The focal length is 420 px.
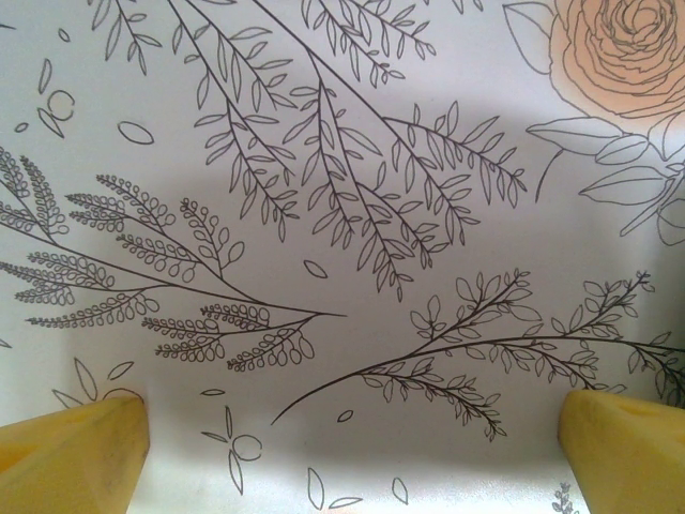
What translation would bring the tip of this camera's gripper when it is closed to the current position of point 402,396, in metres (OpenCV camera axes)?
(0.011, -0.003, -0.001)

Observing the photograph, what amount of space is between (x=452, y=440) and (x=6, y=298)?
105mm

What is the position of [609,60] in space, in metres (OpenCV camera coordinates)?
(0.054, -0.040, 0.084)

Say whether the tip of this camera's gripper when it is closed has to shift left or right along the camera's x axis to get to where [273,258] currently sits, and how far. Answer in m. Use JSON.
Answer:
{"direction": "left", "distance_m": 0.017}

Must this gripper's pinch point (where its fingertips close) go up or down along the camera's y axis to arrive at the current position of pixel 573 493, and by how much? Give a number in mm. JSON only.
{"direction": "down", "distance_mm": 20}

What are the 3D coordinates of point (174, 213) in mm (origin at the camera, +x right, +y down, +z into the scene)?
(-37, -9, 89)

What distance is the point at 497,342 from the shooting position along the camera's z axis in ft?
0.299

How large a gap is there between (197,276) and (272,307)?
0.058ft

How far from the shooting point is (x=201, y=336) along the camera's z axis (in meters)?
0.092

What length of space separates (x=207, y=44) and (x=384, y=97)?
0.038 metres

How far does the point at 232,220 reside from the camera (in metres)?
0.089

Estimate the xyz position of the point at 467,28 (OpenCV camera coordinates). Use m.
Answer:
(0.025, -0.047, 0.084)

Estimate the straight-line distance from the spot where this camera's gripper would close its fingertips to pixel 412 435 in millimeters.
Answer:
14

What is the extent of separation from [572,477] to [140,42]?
134 millimetres

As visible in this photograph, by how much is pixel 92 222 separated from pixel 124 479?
54 mm

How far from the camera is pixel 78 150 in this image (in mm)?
88

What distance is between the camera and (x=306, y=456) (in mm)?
95

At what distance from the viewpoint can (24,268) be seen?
0.091m

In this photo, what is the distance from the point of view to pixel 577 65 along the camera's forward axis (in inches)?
3.32

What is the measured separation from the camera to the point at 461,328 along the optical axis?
0.091 meters

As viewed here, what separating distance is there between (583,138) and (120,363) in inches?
4.40

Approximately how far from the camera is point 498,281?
90 mm
